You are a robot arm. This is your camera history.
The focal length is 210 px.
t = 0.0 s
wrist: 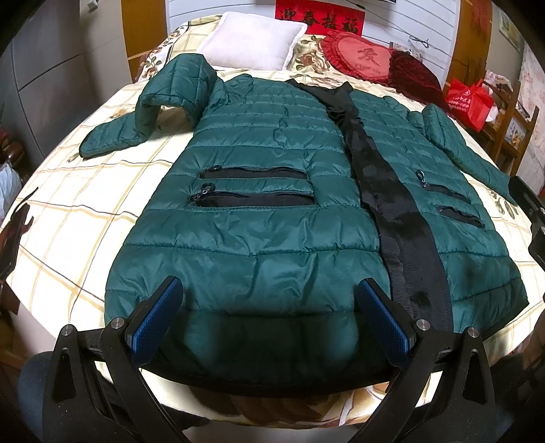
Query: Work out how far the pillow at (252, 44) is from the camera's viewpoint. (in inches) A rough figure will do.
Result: 23 inches
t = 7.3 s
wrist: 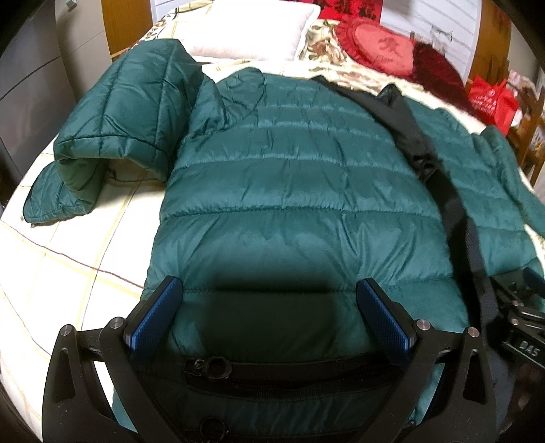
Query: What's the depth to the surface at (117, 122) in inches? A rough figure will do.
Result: 4 inches
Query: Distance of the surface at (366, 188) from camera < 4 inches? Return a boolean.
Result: false
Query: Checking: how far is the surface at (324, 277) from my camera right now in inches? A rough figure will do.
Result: 4 inches
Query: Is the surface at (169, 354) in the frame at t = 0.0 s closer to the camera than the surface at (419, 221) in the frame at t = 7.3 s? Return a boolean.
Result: true
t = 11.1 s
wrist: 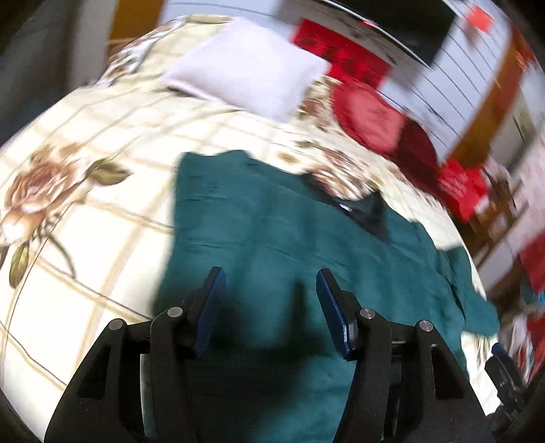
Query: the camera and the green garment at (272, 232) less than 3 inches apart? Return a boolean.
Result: false
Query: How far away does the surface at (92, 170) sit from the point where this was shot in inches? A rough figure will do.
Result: 8 inches
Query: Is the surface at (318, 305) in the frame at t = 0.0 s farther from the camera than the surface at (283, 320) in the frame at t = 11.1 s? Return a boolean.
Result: false
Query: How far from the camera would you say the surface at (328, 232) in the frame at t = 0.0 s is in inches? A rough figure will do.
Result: 6 inches
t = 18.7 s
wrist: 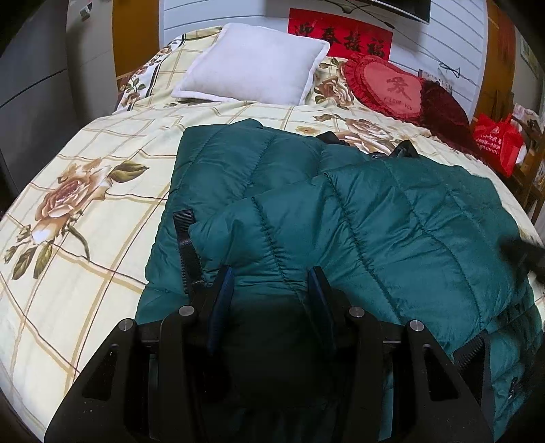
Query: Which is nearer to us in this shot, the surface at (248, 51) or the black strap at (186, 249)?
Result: the black strap at (186, 249)
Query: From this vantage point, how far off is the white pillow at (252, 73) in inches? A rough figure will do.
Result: 19 inches
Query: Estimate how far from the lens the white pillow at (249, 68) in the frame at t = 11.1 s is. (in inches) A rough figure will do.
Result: 19 inches
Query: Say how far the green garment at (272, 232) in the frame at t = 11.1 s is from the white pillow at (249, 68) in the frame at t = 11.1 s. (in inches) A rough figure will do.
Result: 21 inches
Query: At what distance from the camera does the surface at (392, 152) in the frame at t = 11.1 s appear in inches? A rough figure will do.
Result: 32 inches
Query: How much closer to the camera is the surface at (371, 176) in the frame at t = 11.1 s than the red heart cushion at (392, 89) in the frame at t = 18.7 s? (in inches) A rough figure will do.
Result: 5 inches
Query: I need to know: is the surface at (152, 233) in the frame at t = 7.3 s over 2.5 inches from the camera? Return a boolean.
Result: true
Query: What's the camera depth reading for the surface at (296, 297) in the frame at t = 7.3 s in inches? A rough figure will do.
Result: 4 inches
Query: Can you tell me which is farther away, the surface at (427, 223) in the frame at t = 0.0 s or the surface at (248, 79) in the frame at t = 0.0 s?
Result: the surface at (248, 79) in the frame at t = 0.0 s
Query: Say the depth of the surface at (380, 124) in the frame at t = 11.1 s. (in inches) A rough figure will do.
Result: 31 inches
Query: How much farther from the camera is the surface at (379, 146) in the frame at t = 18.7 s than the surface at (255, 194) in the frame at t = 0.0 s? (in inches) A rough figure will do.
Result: 7 inches
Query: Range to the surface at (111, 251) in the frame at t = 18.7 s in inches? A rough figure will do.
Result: 6 inches
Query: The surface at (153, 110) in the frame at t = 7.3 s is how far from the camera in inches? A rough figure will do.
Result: 5 inches
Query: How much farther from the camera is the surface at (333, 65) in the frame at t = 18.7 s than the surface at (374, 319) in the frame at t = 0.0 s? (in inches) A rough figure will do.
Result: 23 inches
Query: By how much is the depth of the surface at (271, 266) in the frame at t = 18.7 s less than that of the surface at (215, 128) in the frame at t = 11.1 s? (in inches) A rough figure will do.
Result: 10 inches
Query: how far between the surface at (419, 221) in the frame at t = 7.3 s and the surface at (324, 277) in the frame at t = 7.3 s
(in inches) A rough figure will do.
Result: 3 inches
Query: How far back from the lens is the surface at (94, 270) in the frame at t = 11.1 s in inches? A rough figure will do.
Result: 6 inches
